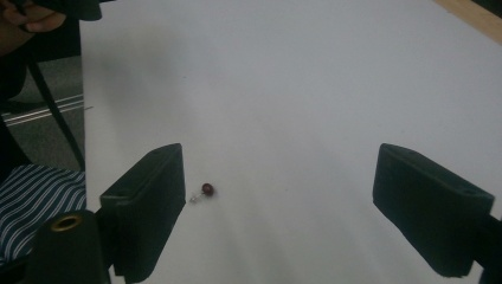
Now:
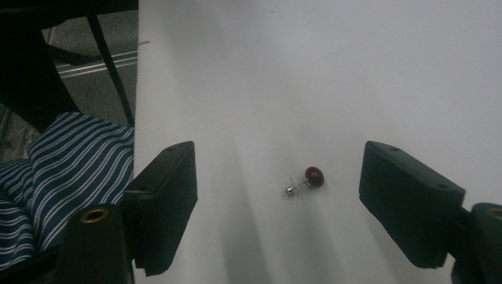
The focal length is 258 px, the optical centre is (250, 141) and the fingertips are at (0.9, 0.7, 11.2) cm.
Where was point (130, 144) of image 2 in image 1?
[83, 185]
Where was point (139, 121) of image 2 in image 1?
[89, 166]
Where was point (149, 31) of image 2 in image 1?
[92, 98]
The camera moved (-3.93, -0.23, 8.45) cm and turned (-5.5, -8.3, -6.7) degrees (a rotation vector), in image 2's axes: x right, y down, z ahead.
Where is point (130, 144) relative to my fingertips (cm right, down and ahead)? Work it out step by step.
In image 1: (83, 185)
Lens distortion: small
Without the rotation = (83, 185) rotated by (5.5, 8.3, 6.7) degrees = (131, 142)
Disparity in y = 142 - 144 = -2 px, too small to triangulate
Depth by eye ≈ 24.2 cm
Right of the camera = (x - centre x) · depth / focal length = (130 - 250) · 24.2 / 258 = -11.3 cm
Down from the camera = (y - centre y) · depth / focal length = (144 - 141) · 24.2 / 258 = 0.3 cm
From the fingertips = (right, down, depth) - fingertips = (-11.3, 0.3, 24.2) - (0.9, 0.7, 11.2) = (-12.2, -0.4, 13.0) cm
If I closed now, would that point be between the fingertips? no
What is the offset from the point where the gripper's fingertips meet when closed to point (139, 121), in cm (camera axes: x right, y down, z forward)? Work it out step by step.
In image 1: (89, 166)
Lens distortion: small
Without the rotation = (89, 166) rotated by (5.5, 8.3, 6.7) degrees = (137, 125)
Disparity in y = 125 - 121 = 4 px, too small to triangulate
Depth by eye ≈ 16.1 cm
Right of the camera = (x - centre x) · depth / focal length = (139 - 250) · 16.1 / 258 = -6.9 cm
Down from the camera = (y - centre y) · depth / focal length = (121 - 141) · 16.1 / 258 = -1.2 cm
From the fingertips = (right, down, depth) - fingertips = (-6.9, -1.2, 16.1) - (0.9, 0.7, 11.2) = (-7.8, -1.9, 4.9) cm
If I closed now, would that point be between the fingertips? no
